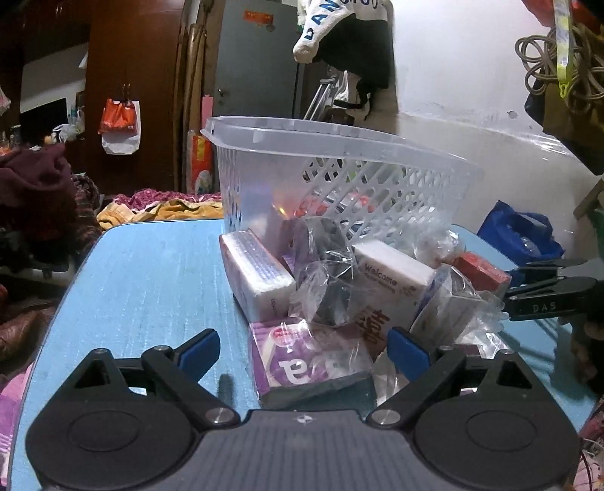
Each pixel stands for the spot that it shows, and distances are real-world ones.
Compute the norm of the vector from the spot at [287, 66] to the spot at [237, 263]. 267.8 centimeters.
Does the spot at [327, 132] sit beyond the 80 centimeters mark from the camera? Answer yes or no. No.
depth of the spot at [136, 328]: 17.3 centimeters.
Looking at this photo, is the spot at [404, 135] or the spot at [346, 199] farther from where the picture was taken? The spot at [404, 135].
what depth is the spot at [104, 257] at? 23.9 centimeters.
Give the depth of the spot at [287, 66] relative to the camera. 210.4 centimeters.
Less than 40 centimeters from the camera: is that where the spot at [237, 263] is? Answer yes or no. Yes.
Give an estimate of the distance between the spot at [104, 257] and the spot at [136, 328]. 12.1 centimeters.
